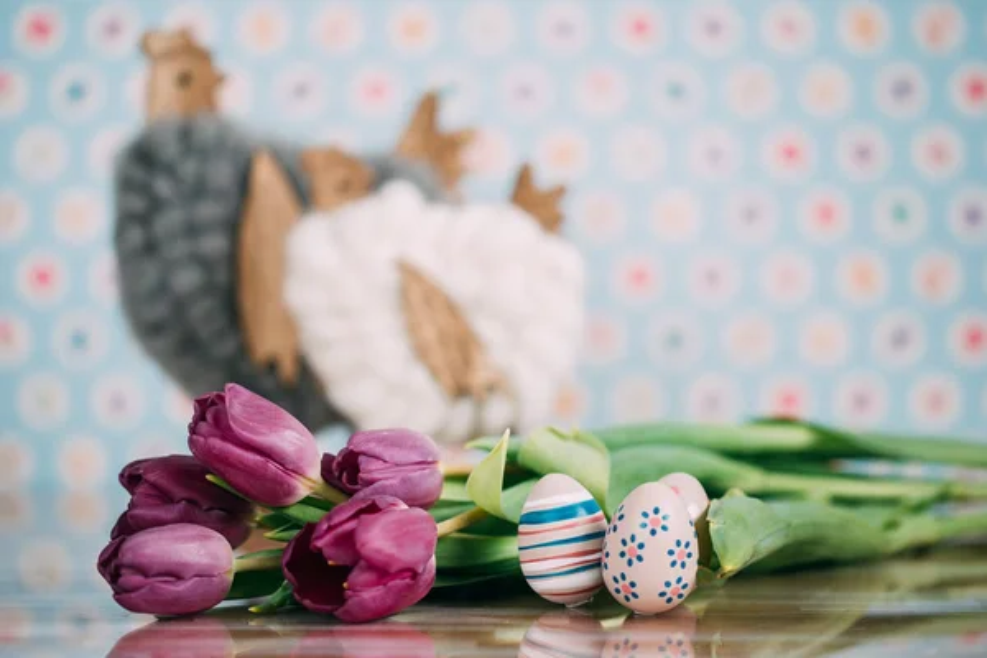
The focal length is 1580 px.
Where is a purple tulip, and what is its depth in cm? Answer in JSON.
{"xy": [364, 560], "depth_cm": 59.8}
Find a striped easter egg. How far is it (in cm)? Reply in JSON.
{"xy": [561, 540], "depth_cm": 64.8}
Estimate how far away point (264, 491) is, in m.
0.63
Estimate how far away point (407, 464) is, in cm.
64.7
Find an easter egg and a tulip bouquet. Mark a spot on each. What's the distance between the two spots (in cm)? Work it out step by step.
Easter egg: pixel (650, 550), depth ≈ 62.7 cm
Tulip bouquet: pixel (291, 504), depth ≈ 64.7 cm
Offset in the image plane ≈ 14.6 cm
Depth offset = 64.7 - 62.7 = 2.0 cm
Straight-line distance = √(offset in the image plane² + depth offset²) = √(14.6² + 2.0²) = 14.7 cm
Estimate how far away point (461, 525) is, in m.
0.67
